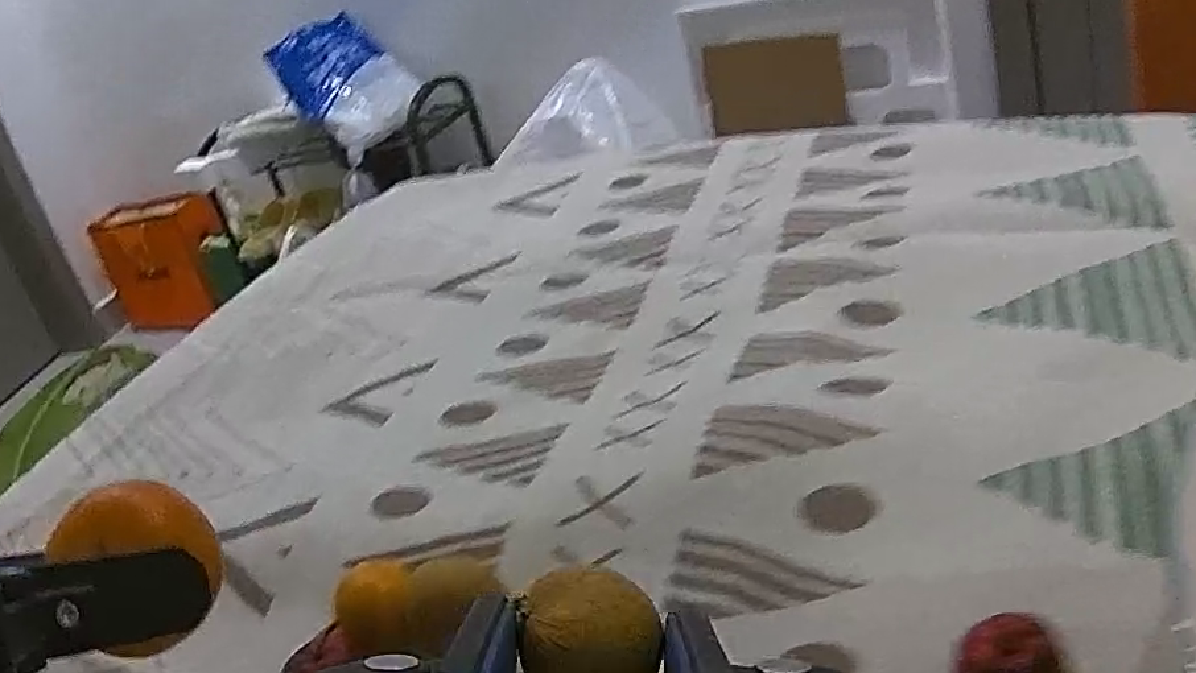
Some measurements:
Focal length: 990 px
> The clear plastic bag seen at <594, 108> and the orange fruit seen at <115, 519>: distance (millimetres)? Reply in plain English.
Going straight from the clear plastic bag seen at <594, 108> to the orange fruit seen at <115, 519> covers 1508mm.
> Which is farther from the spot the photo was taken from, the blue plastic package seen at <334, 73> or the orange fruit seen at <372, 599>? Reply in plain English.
For the blue plastic package seen at <334, 73> versus the orange fruit seen at <372, 599>, the deeper object is the blue plastic package.
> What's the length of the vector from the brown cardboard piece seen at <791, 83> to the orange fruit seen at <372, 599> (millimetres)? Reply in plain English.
As the crow flies, the brown cardboard piece seen at <791, 83> to the orange fruit seen at <372, 599> is 1525mm.
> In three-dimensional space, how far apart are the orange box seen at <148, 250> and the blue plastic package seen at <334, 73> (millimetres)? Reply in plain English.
As the crow flies, the orange box seen at <148, 250> to the blue plastic package seen at <334, 73> is 870mm.
